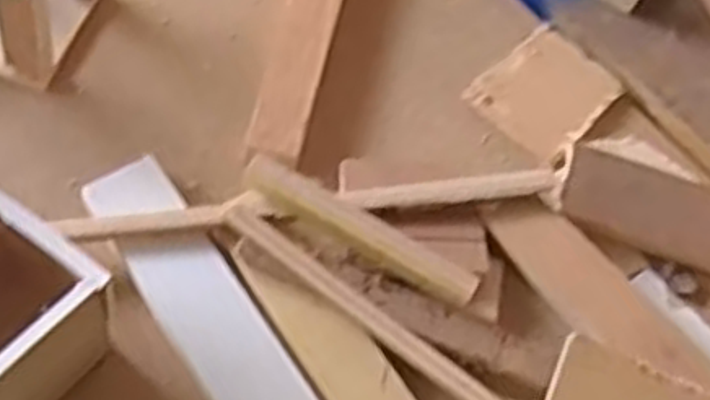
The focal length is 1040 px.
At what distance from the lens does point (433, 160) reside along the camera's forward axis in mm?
657

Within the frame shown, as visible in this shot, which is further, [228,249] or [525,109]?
[525,109]

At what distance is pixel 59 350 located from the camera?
50.0 centimetres

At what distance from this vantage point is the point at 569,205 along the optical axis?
0.63 metres

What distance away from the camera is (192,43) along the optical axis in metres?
0.68

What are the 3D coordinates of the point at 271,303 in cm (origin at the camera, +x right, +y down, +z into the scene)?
(-4.6, 5.7, 57.4)

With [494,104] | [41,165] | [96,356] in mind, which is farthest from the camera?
[494,104]

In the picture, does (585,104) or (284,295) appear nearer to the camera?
(284,295)

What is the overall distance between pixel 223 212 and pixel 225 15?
0.543ft

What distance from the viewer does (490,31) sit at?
0.72m

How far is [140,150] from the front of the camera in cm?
62.4

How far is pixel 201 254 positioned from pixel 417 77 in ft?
0.63

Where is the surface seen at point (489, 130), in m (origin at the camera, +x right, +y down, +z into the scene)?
(0.086, -0.045, 0.674)

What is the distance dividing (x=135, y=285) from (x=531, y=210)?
0.767 ft

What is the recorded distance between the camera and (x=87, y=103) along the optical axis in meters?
0.65

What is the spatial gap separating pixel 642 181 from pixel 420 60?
159 millimetres

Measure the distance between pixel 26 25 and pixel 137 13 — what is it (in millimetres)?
97

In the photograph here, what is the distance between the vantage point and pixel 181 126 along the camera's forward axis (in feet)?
2.09

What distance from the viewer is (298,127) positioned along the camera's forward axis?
634 mm

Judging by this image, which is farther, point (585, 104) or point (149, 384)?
point (585, 104)

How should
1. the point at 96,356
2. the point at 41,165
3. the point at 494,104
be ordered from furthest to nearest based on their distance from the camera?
the point at 494,104
the point at 41,165
the point at 96,356

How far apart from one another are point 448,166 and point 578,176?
7.9 cm

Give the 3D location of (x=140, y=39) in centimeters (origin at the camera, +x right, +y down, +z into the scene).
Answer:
(-14.1, -10.6, 67.9)
